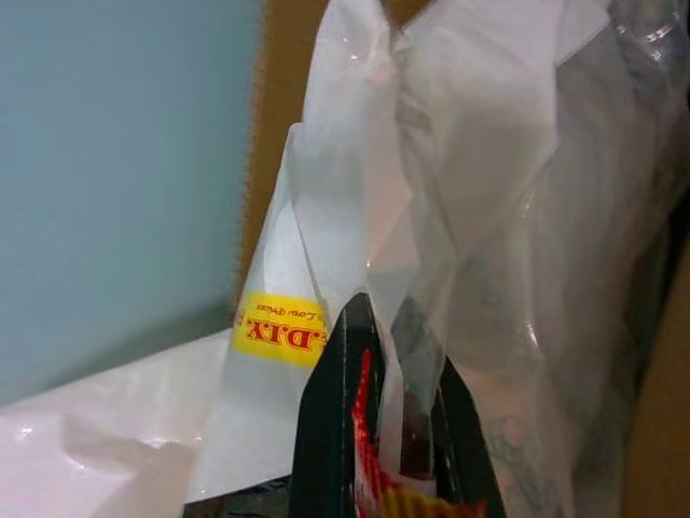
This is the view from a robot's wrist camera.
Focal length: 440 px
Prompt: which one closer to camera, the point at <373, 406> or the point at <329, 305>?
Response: the point at <373, 406>

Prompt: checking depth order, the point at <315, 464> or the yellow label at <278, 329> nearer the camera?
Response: the point at <315, 464>

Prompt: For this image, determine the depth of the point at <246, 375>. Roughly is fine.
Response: 0.12 meters

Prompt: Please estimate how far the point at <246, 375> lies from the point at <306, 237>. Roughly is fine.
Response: 0.04 meters

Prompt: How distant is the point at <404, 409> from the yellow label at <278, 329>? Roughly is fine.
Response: 0.06 meters

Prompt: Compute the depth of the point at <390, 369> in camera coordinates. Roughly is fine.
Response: 0.07 meters

